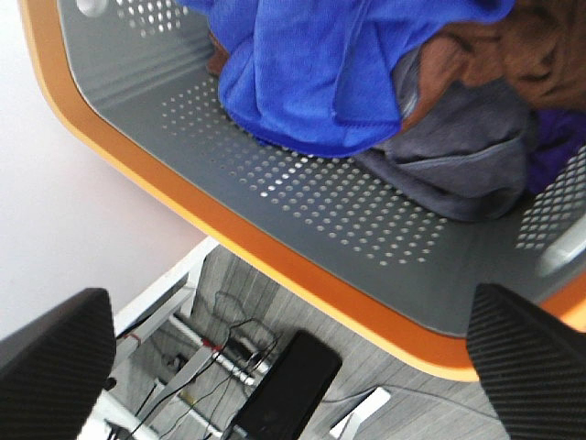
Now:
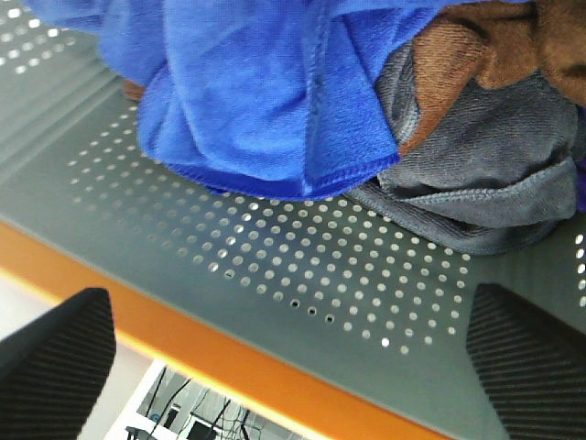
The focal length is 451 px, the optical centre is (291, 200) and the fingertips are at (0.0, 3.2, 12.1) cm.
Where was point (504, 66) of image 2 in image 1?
[479, 70]
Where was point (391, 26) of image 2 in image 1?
[406, 32]
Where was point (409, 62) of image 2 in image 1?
[416, 61]
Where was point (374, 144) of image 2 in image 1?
[384, 110]
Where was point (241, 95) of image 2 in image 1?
[295, 70]
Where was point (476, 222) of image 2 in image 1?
[452, 188]
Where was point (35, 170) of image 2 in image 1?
[139, 102]
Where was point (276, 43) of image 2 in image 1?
[327, 37]
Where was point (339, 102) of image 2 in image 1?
[363, 76]
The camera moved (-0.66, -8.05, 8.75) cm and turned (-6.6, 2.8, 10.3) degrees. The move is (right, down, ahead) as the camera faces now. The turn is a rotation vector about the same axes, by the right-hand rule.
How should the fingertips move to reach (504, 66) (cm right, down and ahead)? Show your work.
Match in image 1: (479, 70)
Lens distortion: small
Without the rotation = (479, 70) rotated by (6.6, -2.8, -10.3) degrees = (430, -16)
Parallax in y = -16 - 66 = -82 px
Pixels from centre = -16 - 200 = -216 px
Depth = (focal length × move down - pixels from centre × move ahead) / parallax = (451 × (-8.05) - (-216) × 8.75) / (-82) = (-3630.55 - (-1890)) / (-82) = -1740.55 / (-82) = 21.2 cm
Right of the camera = (x - centre x) × depth / focal length = (504 - 291) × 21.2 / 451 = 10.0 cm
Down from the camera = (y - centre y) × depth / focal length = (66 - 200) × 21.2 / 451 = -6.3 cm
Offset = (right, down, depth) - fingertips = (10.0, -6.3, 21.2) - (0.0, 3.2, 12.1) = (10.0, -9.5, 9.1) cm
Between the fingers? no
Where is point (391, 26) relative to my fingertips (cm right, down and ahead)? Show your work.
Match in image 1: (406, 32)
Lens distortion: small
Without the rotation = (406, 32) rotated by (6.6, -2.8, -10.3) degrees = (351, -45)
Parallax in y = -45 - 26 = -71 px
Pixels from centre = -45 - 200 = -245 px
Depth = (focal length × move down - pixels from centre × move ahead) / parallax = (451 × (-8.05) - (-245) × 8.75) / (-71) = (-3630.55 - (-2143.75)) / (-71) = -1486.8 / (-71) = 20.9 cm
Right of the camera = (x - centre x) × depth / focal length = (391 - 291) × 20.9 / 451 = 4.6 cm
Down from the camera = (y - centre y) × depth / focal length = (26 - 200) × 20.9 / 451 = -8.1 cm
Offset = (right, down, depth) - fingertips = (4.6, -8.1, 20.9) - (0.0, 3.2, 12.1) = (4.6, -11.3, 8.8) cm
Between the fingers? no
